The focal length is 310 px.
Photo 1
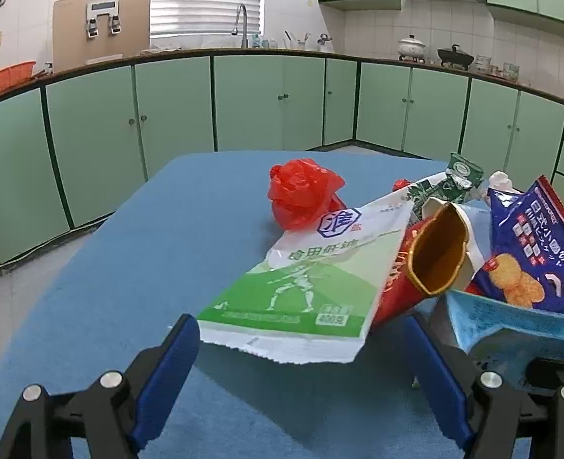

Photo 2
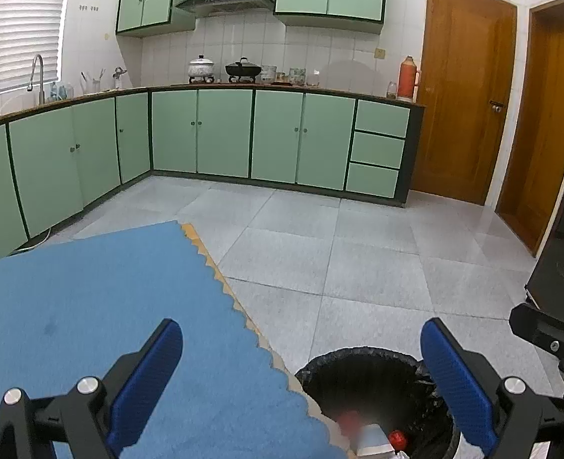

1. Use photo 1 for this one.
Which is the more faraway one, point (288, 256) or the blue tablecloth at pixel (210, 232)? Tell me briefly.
the blue tablecloth at pixel (210, 232)
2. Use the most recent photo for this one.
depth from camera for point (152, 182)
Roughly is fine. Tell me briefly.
It's 2.40 metres away.
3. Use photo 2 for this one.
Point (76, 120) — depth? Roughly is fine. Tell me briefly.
Depth: 1.53 metres.
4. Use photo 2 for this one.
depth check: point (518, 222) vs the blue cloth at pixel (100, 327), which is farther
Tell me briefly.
Point (518, 222) is more distant.
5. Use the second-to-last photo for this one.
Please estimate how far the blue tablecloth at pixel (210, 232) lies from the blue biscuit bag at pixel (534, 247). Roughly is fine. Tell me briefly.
~0.28 metres
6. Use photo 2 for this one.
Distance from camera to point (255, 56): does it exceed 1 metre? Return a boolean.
true
